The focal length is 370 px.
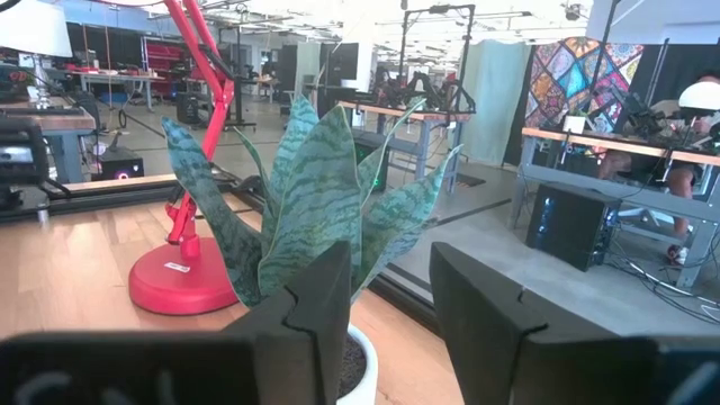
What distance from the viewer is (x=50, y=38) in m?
1.650

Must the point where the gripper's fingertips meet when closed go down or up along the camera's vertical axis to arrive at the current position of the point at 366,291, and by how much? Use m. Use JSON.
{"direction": "down", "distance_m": 0.095}

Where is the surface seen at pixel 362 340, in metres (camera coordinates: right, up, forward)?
(0.003, -0.101, 0.267)

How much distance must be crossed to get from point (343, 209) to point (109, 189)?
0.721 meters

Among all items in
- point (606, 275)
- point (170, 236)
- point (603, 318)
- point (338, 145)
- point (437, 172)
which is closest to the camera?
point (338, 145)

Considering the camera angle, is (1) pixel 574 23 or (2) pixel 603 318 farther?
(1) pixel 574 23

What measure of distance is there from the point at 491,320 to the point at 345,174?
84 millimetres

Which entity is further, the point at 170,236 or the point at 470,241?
the point at 470,241

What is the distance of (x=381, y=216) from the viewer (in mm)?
252

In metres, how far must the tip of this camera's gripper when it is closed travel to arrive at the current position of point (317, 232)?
0.068

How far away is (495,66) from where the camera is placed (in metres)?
4.542

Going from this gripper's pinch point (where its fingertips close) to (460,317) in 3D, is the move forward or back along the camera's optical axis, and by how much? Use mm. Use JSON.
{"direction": "back", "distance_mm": 25}

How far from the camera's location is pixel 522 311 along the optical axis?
0.066 m

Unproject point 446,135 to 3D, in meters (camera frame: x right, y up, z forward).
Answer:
(0.960, 0.735, 4.032)

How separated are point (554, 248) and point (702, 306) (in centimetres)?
89.4

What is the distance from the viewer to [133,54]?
4.311 m

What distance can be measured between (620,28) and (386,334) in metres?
5.109

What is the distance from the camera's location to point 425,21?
3996 millimetres

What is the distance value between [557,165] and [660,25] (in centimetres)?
225.2

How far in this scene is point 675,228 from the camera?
269.1 cm

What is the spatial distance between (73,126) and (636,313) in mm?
3065

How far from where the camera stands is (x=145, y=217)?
24.78 inches

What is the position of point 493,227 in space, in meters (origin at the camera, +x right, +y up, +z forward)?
(1.198, -0.230, 3.253)

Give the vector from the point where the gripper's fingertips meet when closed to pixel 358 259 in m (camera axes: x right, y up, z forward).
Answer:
(-0.011, -0.012, 0.087)

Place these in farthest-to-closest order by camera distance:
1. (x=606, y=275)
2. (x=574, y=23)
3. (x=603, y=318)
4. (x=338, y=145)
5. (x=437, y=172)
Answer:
(x=574, y=23) > (x=606, y=275) > (x=603, y=318) > (x=437, y=172) > (x=338, y=145)

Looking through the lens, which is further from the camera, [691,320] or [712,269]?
[712,269]

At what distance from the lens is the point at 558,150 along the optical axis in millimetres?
3160
